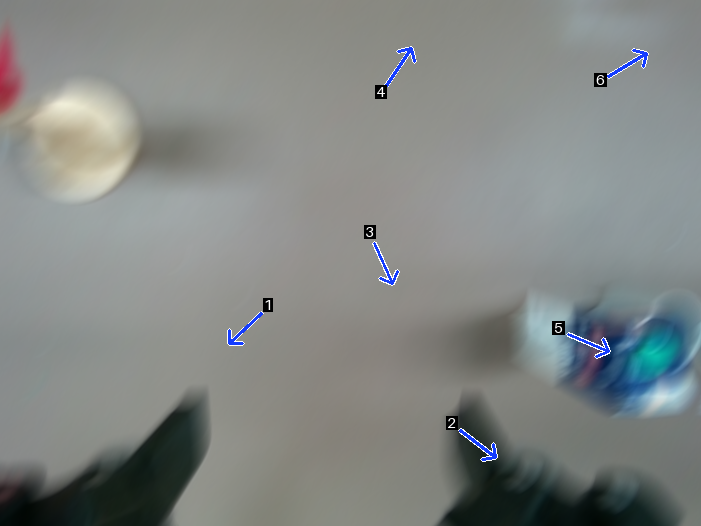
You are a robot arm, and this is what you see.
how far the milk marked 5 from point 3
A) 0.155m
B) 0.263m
B
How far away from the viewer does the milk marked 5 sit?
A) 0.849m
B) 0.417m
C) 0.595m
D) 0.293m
B
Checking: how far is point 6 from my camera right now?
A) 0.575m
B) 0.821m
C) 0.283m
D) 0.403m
A
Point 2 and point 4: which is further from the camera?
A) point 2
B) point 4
B
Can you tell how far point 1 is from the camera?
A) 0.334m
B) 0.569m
B
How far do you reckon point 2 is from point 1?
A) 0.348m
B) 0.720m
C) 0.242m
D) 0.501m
D
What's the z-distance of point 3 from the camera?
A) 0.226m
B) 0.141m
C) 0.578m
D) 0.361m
C
